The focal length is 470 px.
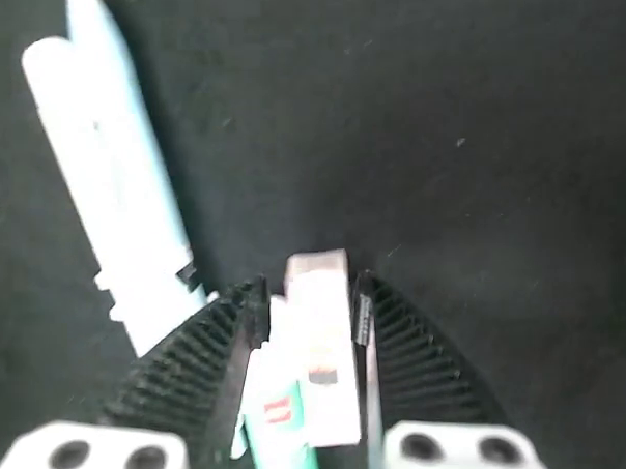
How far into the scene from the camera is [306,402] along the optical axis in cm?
14.5

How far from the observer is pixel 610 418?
0.169 metres

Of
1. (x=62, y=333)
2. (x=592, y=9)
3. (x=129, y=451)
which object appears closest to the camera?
(x=129, y=451)

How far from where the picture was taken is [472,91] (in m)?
0.127

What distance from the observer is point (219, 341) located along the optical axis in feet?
0.341

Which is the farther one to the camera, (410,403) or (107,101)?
(107,101)

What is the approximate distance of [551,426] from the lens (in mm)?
172

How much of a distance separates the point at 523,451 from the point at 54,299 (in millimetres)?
144

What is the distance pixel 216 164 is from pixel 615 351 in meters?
0.142

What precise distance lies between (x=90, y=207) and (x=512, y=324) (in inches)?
5.29

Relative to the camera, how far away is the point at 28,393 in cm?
17.3

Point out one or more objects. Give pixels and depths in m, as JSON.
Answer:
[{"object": "white-and-teal stick", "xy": [283, 439], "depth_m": 0.152}]

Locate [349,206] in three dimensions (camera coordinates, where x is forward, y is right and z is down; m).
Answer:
(0.141, 0.011, -0.008)

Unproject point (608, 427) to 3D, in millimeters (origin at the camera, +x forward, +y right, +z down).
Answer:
(171, 106, 69)

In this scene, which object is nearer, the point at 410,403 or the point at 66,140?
the point at 410,403

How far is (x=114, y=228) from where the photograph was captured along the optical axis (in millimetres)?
133

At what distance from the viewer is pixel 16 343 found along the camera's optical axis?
16.4 cm

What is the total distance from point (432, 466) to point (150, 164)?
10.1 cm
